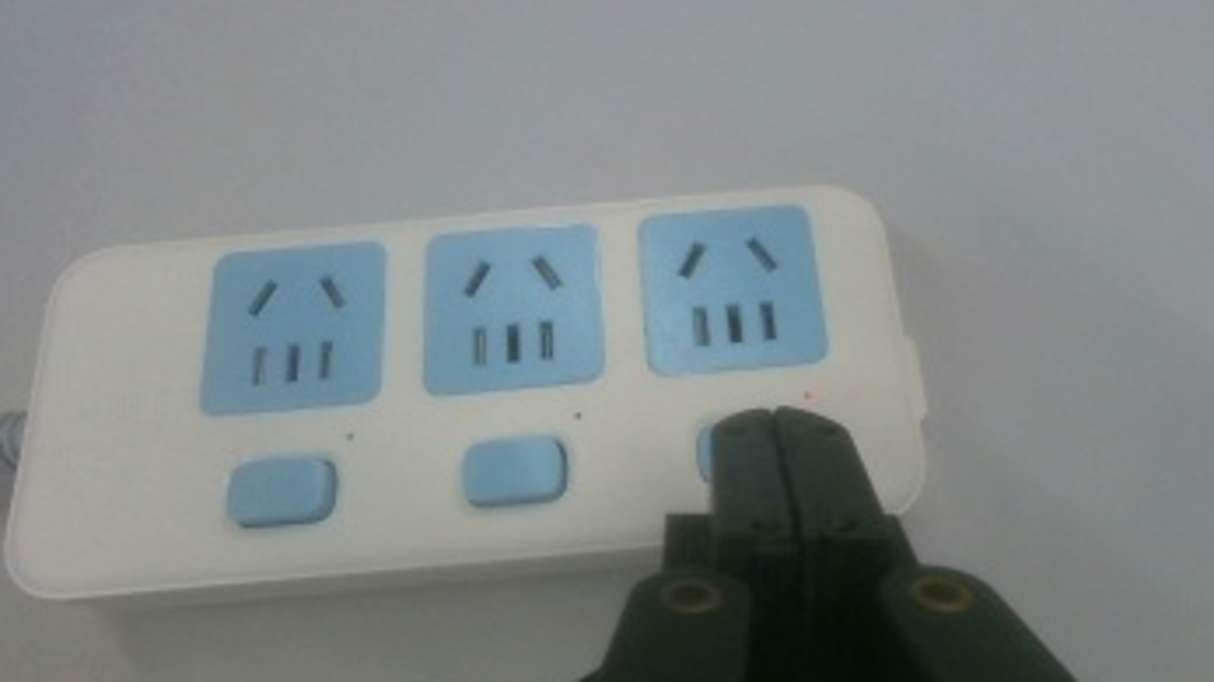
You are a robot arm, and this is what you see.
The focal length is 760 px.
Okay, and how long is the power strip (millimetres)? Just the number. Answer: 167
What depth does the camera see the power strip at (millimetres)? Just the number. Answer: 141
